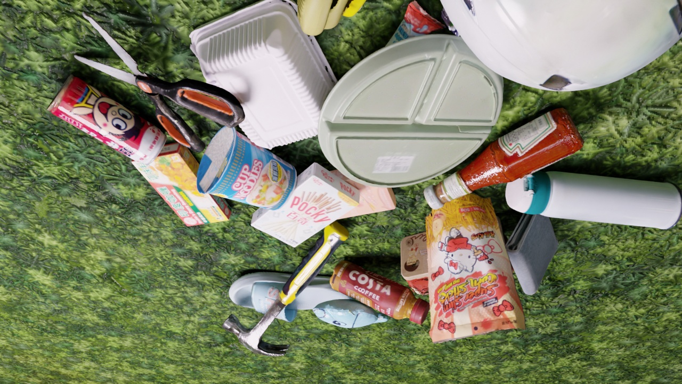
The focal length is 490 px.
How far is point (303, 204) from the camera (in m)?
0.706
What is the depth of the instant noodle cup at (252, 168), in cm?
66.4
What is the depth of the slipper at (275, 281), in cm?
94.6
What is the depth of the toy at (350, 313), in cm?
90.3
